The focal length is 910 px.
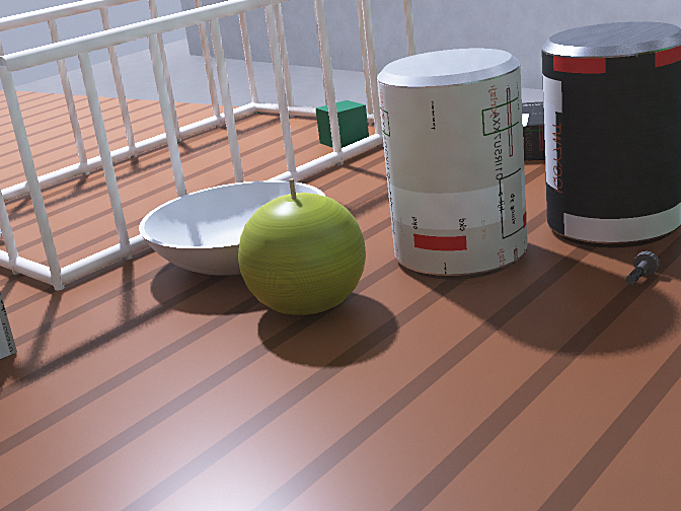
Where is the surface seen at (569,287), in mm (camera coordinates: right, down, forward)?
(116, 16, 467)

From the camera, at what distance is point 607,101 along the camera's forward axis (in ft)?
1.55

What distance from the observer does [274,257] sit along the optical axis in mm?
439

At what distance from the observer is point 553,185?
515 mm

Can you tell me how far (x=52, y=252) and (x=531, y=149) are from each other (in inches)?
13.45

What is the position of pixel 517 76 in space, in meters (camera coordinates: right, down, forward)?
(0.089, -0.091, 0.465)

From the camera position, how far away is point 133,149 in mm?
803

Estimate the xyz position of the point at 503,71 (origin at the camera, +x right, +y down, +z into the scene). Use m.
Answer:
(0.080, -0.091, 0.455)

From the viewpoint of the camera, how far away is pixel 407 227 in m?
0.49

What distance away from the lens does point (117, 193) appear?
55.9 cm

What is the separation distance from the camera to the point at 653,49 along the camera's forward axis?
0.46 metres

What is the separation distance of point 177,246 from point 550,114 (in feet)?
0.71

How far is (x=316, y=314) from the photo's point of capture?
0.47 m

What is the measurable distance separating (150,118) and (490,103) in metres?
0.57

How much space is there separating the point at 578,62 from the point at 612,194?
72mm

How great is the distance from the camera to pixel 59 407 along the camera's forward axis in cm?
41.2
